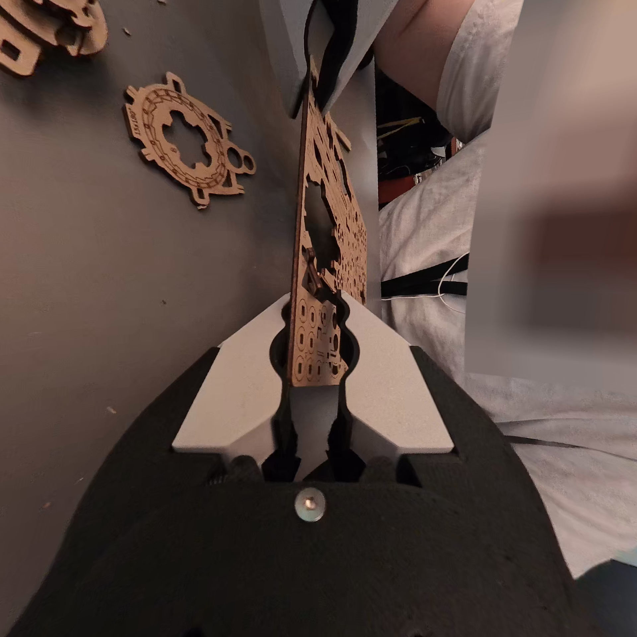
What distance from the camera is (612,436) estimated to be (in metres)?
0.211

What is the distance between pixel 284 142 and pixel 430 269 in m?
0.201

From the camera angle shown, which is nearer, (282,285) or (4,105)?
(4,105)

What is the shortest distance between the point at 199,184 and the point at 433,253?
10.33 inches

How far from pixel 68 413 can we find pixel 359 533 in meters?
0.096

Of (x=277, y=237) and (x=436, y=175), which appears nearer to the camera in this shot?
(x=277, y=237)

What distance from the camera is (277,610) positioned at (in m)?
0.039

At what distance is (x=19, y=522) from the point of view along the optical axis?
76 mm

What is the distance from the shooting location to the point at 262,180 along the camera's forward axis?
166 mm

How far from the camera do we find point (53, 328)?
84mm

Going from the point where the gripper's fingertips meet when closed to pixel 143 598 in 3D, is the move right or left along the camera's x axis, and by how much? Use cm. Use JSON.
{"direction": "left", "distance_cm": 2.6}

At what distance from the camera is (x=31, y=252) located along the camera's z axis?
0.263 ft

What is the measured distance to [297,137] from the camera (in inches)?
7.85

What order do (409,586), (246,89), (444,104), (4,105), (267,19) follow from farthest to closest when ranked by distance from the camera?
(444,104) > (246,89) > (267,19) > (4,105) > (409,586)

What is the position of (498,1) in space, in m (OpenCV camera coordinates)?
(0.160, -0.281, 0.237)

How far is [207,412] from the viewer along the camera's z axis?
0.237 feet

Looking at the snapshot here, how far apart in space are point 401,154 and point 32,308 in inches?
77.32

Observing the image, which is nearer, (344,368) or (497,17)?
(344,368)

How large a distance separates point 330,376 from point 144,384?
0.275ft

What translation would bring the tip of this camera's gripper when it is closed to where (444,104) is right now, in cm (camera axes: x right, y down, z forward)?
(14.6, -23.2, 15.5)

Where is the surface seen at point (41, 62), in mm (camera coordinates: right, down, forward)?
(-87, -80, 84)

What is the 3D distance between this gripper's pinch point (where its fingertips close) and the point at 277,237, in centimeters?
5.2

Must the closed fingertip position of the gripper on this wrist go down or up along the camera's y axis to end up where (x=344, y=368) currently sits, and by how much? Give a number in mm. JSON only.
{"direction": "down", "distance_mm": 46}

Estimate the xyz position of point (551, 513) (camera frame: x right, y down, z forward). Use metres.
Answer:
(0.185, 0.155, 0.212)

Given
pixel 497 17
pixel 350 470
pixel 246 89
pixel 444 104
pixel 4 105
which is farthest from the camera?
pixel 444 104

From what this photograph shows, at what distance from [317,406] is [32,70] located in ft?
0.671

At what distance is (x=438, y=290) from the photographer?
294 mm
